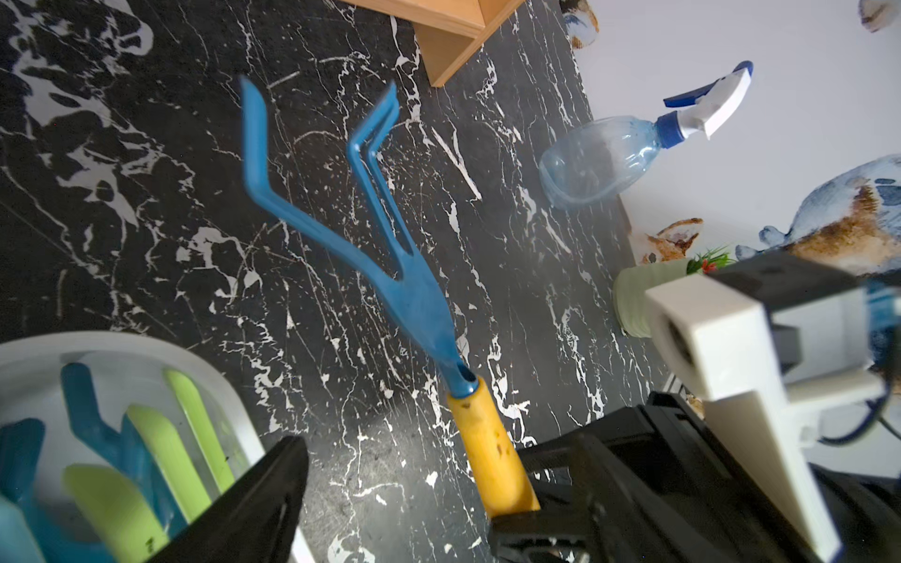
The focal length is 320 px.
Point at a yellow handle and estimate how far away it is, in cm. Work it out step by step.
Pixel: (499, 472)
Edge pixels: (467, 397), (514, 513)
Size in the image = sqrt((514 - 467)^2 + (513 - 397)^2) = 125 px
Physical size ≈ 5.6 cm
Distance = focal length * physical size / size in the image = 320 * 5.6 / 125 = 14.3 cm
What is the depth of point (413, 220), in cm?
26.3
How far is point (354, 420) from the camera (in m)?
0.208
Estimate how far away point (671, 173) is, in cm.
50.8
